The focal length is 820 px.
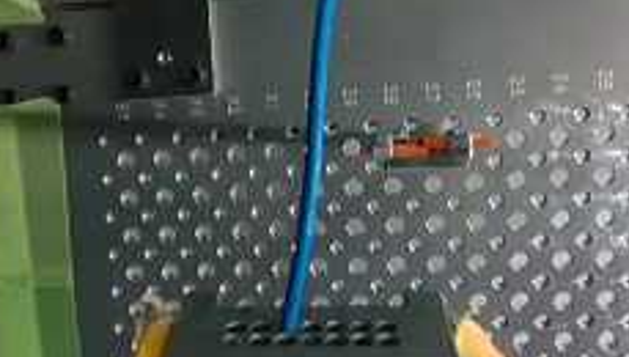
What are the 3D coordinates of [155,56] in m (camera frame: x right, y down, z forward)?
(-0.081, -0.062, 0.425)

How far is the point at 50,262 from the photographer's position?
44.2cm

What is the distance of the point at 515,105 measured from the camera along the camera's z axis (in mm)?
405

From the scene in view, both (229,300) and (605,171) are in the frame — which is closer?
(605,171)

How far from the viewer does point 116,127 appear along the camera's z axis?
433 mm

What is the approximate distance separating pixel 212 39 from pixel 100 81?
6.4 cm

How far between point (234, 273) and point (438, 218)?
0.108 meters

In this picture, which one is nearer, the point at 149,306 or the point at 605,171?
the point at 605,171

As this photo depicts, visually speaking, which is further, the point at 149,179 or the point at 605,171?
the point at 149,179

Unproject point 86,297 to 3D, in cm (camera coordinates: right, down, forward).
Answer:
(-12.3, 6.4, 44.0)

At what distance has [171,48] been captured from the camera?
0.423 metres

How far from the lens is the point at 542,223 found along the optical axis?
405 mm

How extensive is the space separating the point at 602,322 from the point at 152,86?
0.253m

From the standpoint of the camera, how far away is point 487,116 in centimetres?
40.8

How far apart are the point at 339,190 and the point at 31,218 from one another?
167 mm

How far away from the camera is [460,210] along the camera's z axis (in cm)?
41.0

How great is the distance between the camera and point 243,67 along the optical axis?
1.387 feet
